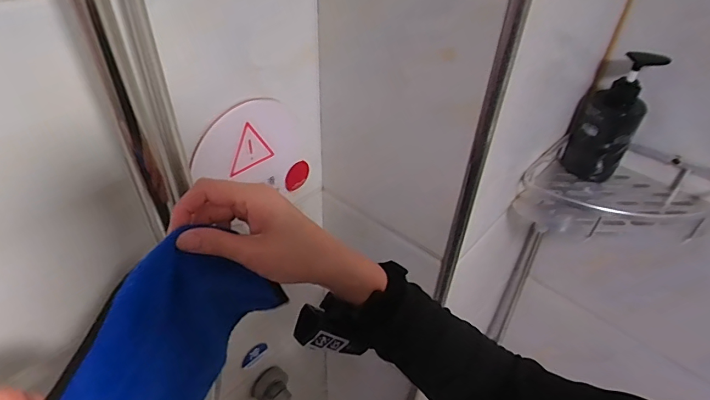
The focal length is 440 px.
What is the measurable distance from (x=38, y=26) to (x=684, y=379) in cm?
95.5

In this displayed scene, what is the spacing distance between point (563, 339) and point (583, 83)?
49.1 centimetres

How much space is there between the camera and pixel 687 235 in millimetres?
546

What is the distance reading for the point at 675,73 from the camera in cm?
51.3

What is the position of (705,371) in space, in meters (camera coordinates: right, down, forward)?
(0.557, 0.272, 0.694)

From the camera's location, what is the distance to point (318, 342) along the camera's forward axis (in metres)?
0.37

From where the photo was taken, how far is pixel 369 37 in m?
0.41

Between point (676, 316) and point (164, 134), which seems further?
point (676, 316)

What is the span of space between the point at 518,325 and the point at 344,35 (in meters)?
0.69

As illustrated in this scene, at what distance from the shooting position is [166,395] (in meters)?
0.35

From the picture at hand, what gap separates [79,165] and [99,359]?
154mm

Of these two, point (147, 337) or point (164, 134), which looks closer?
point (147, 337)

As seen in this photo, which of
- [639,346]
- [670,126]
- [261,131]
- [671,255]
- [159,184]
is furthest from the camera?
[639,346]

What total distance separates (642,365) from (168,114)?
840mm

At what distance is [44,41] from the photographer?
288 millimetres

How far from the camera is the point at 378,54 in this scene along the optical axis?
16.38 inches

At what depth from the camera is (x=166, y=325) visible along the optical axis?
31.8 cm

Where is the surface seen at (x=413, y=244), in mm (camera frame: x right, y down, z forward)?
(71, 53, 529)

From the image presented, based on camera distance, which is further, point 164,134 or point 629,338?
point 629,338

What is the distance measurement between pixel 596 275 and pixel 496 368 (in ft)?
1.53

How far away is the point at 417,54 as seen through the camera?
1.259ft

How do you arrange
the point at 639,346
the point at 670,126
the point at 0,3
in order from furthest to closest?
1. the point at 639,346
2. the point at 670,126
3. the point at 0,3

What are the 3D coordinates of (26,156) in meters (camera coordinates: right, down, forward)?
(-0.239, -0.032, 0.318)
